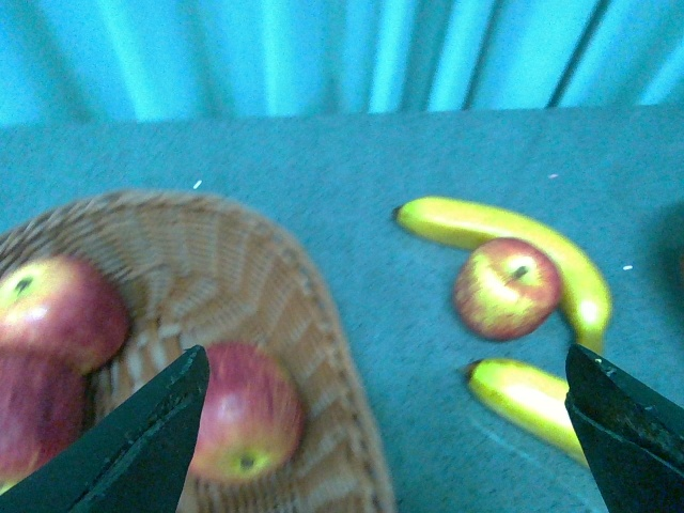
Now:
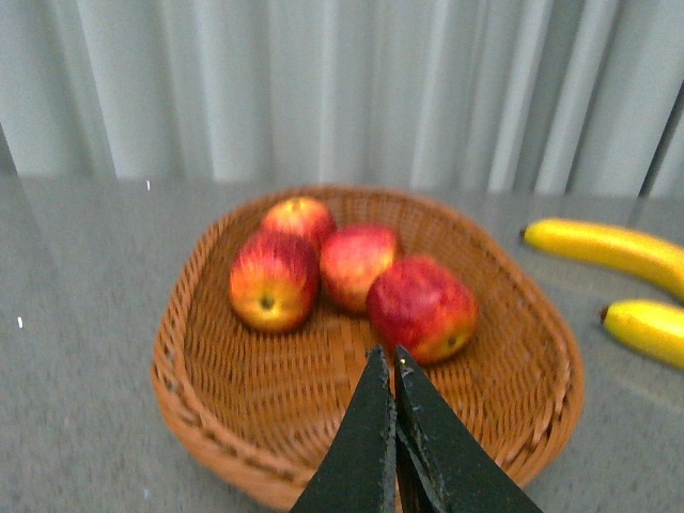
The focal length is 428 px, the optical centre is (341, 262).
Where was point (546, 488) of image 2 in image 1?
out of view
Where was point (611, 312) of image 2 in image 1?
[476, 378]
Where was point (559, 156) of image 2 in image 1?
[457, 66]
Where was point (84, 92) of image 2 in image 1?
out of view
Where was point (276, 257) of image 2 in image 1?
out of view
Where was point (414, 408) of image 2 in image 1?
on the gripper
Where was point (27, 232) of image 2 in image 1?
out of view
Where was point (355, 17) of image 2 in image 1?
out of view
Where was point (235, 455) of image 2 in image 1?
out of view
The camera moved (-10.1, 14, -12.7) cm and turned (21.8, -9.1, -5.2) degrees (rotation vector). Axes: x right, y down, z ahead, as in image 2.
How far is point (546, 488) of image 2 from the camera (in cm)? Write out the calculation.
In image 1: out of view, so can't triangulate
Depth ≈ 23.5 cm
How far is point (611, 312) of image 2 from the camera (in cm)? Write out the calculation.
In image 1: (476, 378)
Lens distortion: small
With the camera's turn undone = (476, 378) rotated by (-21.8, 9.1, 5.2) degrees = (574, 623)
Shift in y = 623 - 312 = 311 px
Pixels from centre = 623 - 262 = 361 px
Depth = (focal length · move down - pixels from centre · move ahead) / shift = (428 · 14 - 361 · (-12.7)) / 311 = (5992 - (-4584.7)) / 311 = 10576.7 / 311 = 34.0 cm
